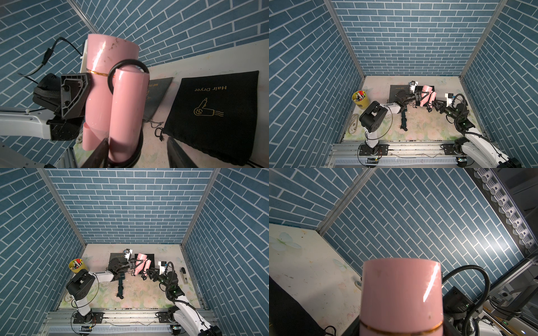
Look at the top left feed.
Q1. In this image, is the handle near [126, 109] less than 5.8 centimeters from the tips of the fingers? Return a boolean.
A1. True

